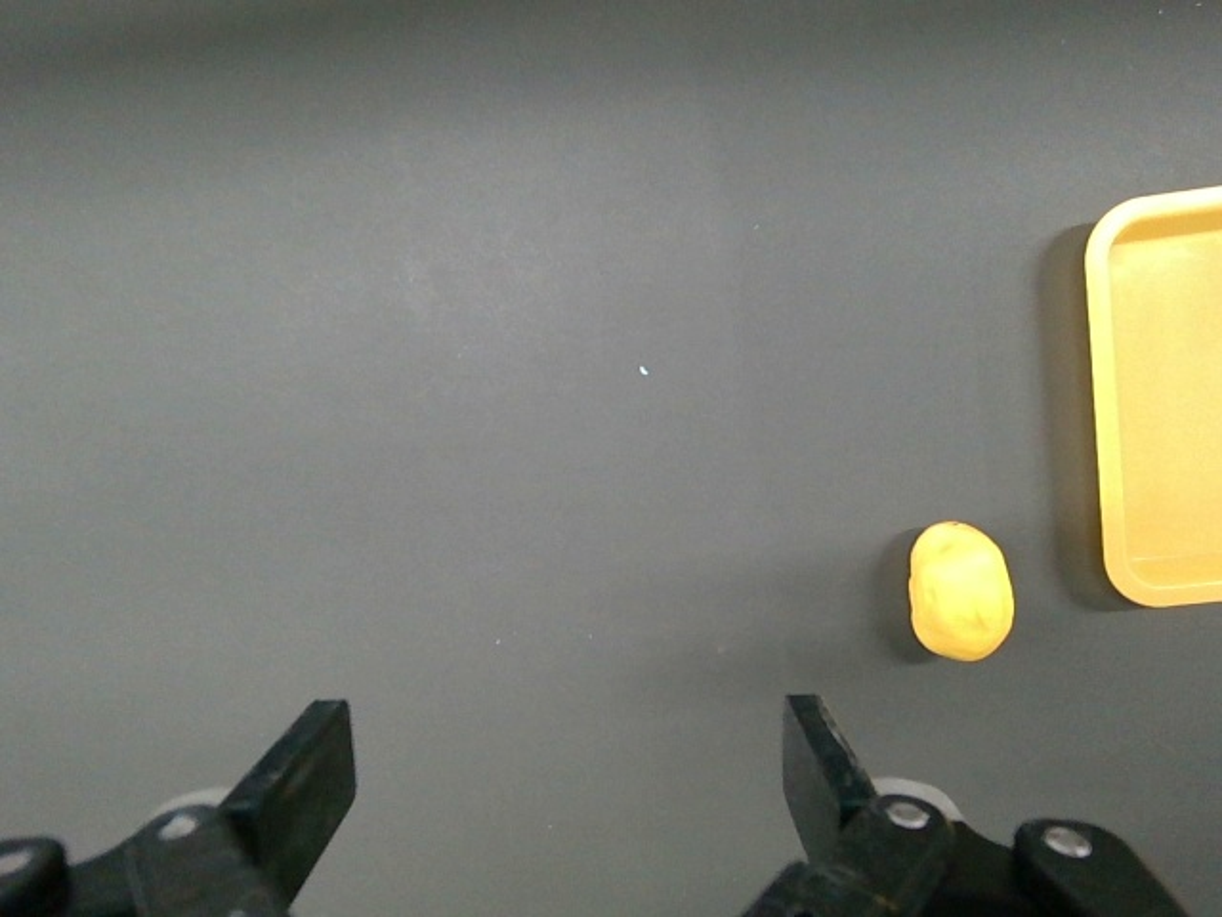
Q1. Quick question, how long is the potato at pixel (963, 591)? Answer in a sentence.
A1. At its longest, the potato at pixel (963, 591) measures roughly 8.9 cm.

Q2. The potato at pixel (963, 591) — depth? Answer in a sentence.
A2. From the lens, the potato at pixel (963, 591) is about 46.2 cm away.

